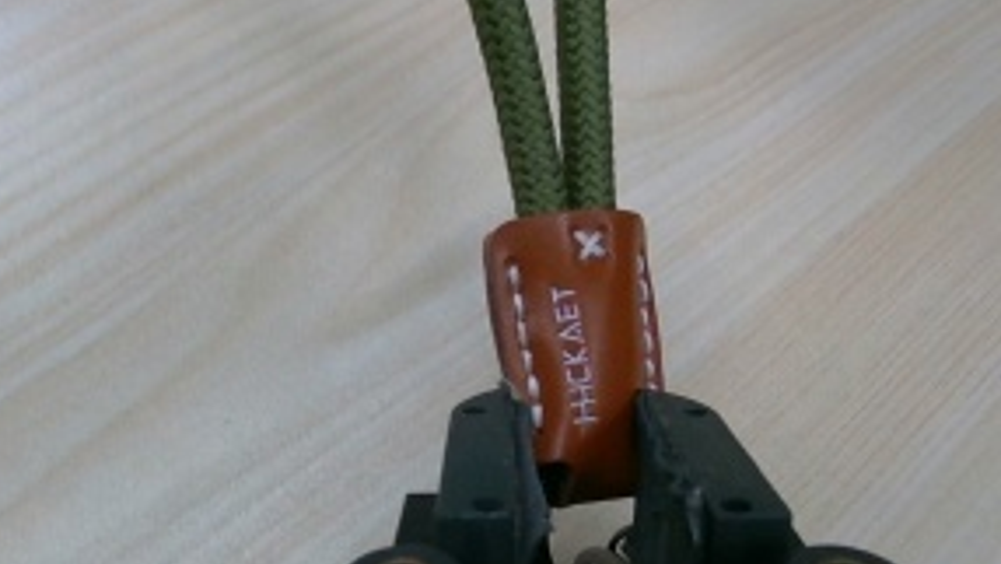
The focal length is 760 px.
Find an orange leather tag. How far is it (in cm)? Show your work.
Pixel: (572, 310)
Endpoints: (559, 216), (599, 500)
Span in pixels = √((599 − 559)² + (500 − 216)²) = 287 px
Actual span ≈ 3.5 cm
Distance from the camera = focal length × actual span / span in pixels = 760 × 3.5 / 287 = 9.3 cm
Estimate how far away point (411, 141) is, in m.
0.175
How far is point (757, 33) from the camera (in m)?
0.199
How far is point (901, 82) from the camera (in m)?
0.199
